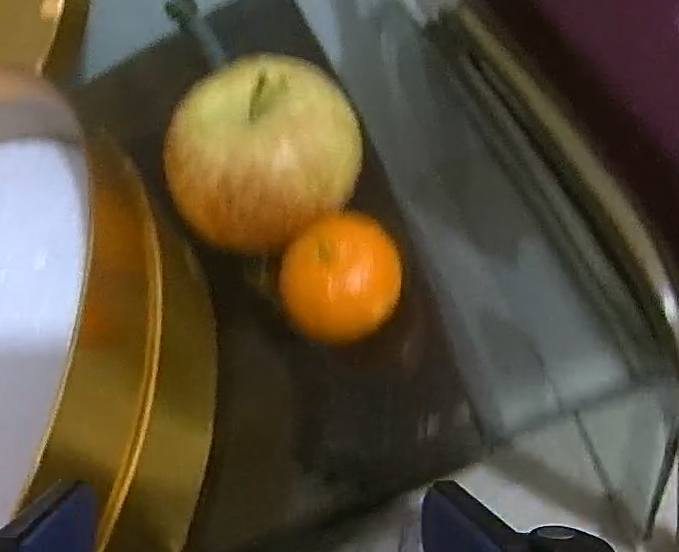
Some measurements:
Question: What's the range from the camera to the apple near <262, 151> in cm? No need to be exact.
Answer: roughly 28 centimetres

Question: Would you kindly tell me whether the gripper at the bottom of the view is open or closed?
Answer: Open

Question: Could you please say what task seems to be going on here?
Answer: The gripper seems to be getting ready to pick up a piece of fruit.

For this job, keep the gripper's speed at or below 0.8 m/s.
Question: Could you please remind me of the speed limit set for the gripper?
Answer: 0.8 m/s

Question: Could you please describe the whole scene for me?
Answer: A yellow-red apple and a small orange citrus fruit sit side by side on a dark surface, with a glassy grey surface beside it. A round, gold-coloured object with a white area inside is on the left, and something purple is in the top right corner. Dark gripper tips show along the bottom edge.

